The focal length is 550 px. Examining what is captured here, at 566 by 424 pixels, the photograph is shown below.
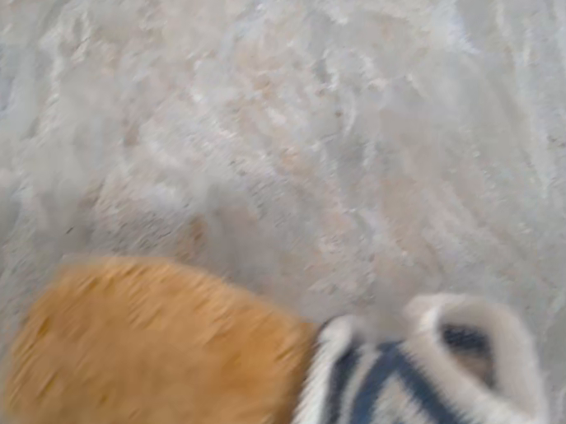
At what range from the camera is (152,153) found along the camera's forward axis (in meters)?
0.305

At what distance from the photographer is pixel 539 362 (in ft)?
1.295

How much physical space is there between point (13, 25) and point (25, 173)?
81mm

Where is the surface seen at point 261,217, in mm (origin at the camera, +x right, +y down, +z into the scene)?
(-16, 5, 325)

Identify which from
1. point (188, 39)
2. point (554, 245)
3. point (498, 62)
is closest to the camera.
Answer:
point (188, 39)

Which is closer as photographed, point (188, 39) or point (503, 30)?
point (188, 39)

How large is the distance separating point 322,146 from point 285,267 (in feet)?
0.280

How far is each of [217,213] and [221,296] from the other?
12.5cm

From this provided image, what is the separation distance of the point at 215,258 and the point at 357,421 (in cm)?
14.2

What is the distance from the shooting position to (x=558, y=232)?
0.451 m

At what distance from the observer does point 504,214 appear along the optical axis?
42.9cm

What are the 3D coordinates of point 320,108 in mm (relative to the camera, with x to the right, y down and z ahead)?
(21, -61, 377)

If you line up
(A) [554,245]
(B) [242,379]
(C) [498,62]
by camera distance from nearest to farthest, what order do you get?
(B) [242,379]
(A) [554,245]
(C) [498,62]

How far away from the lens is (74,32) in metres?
0.308

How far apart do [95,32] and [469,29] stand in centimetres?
30.9

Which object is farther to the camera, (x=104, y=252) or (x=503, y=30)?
(x=503, y=30)

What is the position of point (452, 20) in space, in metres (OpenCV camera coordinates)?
(0.131, -0.141, 0.477)

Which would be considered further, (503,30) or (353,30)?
(503,30)

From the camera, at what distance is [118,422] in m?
0.174

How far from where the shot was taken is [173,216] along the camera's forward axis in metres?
0.298

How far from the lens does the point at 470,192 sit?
1.374 ft

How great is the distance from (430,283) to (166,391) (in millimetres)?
236

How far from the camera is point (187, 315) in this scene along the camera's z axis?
0.606ft
